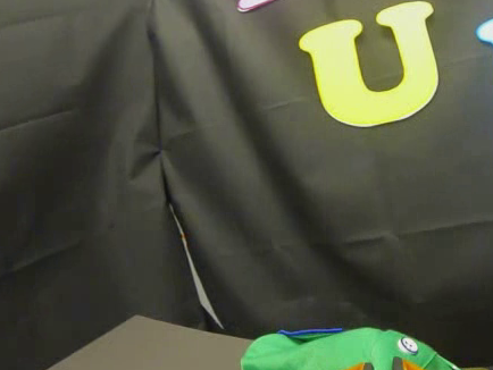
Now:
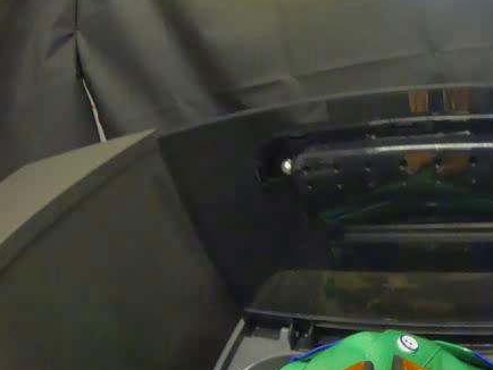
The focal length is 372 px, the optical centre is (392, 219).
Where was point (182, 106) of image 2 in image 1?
[278, 250]
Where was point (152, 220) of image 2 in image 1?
out of view
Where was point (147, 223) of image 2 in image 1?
out of view
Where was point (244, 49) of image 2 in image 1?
[345, 199]
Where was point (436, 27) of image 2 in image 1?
out of view
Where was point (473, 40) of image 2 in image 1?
out of view
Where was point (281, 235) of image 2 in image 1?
out of view
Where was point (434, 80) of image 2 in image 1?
out of view
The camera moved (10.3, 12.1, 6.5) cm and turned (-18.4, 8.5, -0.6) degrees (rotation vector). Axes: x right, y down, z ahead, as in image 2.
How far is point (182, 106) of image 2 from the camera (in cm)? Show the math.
Match in image 1: (278, 250)
Lens distortion: too large to triangulate
Depth ≈ 78.6 cm
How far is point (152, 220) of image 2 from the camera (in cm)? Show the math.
Match in image 1: out of view, so can't triangulate
Depth ≈ 25.5 cm
